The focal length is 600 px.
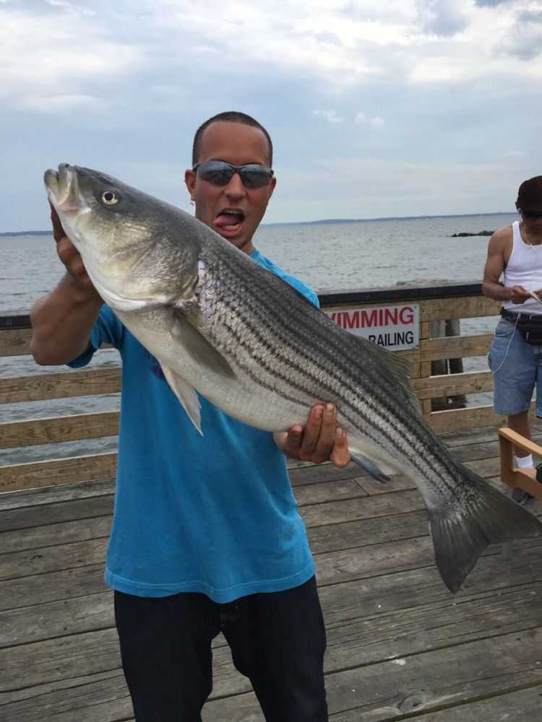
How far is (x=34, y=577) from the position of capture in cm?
423

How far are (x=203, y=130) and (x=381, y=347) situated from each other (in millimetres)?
1114

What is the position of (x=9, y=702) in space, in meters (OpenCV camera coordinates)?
(-1.34, 1.75, 3.08)

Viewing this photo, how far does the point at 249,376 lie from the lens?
6.51 ft

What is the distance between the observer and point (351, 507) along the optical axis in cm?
516

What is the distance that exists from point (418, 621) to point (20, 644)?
236cm

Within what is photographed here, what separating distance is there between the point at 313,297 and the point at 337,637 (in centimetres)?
211

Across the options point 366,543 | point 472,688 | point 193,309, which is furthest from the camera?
point 366,543

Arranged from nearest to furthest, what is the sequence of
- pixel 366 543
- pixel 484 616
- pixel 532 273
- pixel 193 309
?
pixel 193 309
pixel 484 616
pixel 366 543
pixel 532 273

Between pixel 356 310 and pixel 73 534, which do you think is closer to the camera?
pixel 73 534

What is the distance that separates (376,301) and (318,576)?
309 cm

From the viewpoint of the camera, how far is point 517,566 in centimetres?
420

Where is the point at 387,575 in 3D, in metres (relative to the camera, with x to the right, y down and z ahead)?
(0.80, 1.48, 4.14)

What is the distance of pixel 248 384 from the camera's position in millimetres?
1981

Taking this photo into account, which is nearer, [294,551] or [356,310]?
[294,551]

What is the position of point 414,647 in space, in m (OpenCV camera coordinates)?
(0.81, 1.63, 3.42)

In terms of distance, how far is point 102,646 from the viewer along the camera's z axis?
349 centimetres

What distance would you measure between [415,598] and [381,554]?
1.84ft

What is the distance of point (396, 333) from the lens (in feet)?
21.0

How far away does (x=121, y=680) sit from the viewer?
10.6ft

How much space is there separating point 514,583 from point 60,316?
3.49 m

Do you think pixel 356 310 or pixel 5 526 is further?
pixel 356 310

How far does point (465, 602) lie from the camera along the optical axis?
3811 millimetres
